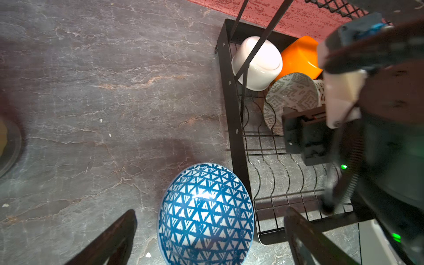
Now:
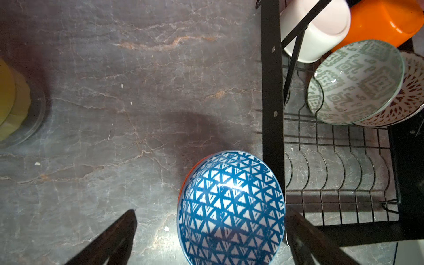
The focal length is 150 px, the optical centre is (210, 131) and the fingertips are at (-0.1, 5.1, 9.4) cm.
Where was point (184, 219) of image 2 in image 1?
[164, 231]
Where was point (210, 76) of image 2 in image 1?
[182, 107]
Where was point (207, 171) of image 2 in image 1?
[184, 185]
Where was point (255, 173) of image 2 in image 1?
[225, 181]
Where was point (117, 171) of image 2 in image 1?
[95, 202]
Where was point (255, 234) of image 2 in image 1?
[232, 238]
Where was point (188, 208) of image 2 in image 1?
[167, 222]
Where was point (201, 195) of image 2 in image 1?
[180, 210]
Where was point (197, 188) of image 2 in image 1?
[175, 204]
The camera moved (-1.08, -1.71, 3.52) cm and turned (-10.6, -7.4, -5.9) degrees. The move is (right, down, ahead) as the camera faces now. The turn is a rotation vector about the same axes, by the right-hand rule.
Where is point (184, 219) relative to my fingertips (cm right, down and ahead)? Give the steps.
Same point in image 1: (164, 231)
Lens distortion: small
With the camera's turn undone = (164, 231) rotated by (10.6, 7.4, 5.9) degrees = (180, 189)
Parallax in y = 189 - 219 = -30 px
Pixels from centre = 189 - 131 = 58 px
Depth = (focal length · move down - pixels from centre · move ahead) / parallax = (150 · (-1.71) - 58 · 3.52) / (-30) = (-256.5 - 204.16) / (-30) = -460.66 / (-30) = 15.4 cm
Right of the camera ≈ -2.7 cm
Down from the camera ≈ 8.5 cm
Offset = (right, down, depth) - fingertips = (-2.7, 8.5, 15.4) - (-0.1, 5.1, 9.4) = (-2.6, 3.4, 6.0) cm
Between the fingers? no
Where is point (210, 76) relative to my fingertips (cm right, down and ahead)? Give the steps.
Same point in image 1: (182, 107)
Lens distortion: small
With the camera's turn undone = (182, 107) rotated by (10.6, 7.4, 5.9) degrees = (205, 76)
Parallax in x = 205 - 210 = -5 px, too small to triangulate
Depth by eye ≈ 26.3 cm
Right of the camera ≈ 0.0 cm
Down from the camera ≈ -9.0 cm
Offset = (right, down, depth) - fingertips = (0.0, -9.0, 26.3) - (-0.1, 5.1, 9.4) = (0.1, -14.1, 16.9) cm
Between the fingers? no
